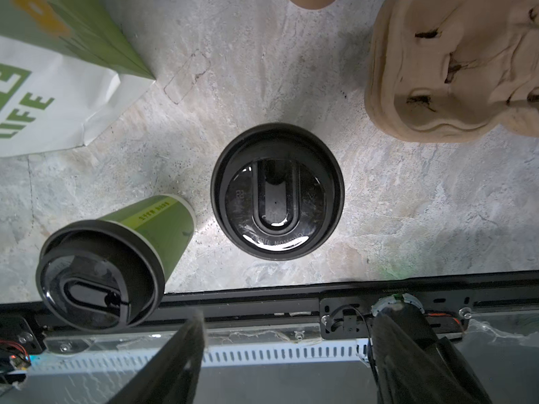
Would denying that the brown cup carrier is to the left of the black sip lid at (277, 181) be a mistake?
no
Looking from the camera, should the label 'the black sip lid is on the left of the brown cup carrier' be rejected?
no
